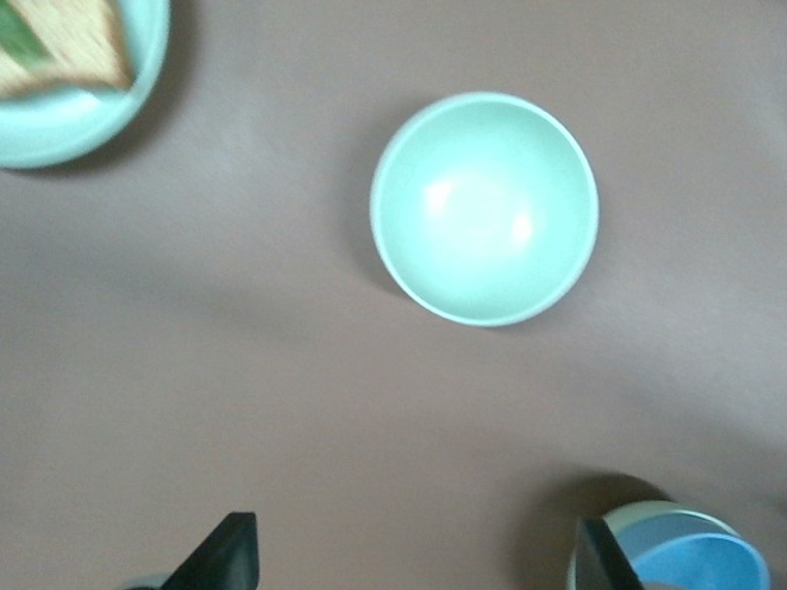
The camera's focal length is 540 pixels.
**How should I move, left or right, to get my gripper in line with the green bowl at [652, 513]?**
right

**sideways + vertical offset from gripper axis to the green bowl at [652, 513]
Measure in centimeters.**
right 14.8 / down 7.5

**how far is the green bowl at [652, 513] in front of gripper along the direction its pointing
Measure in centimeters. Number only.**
20.3

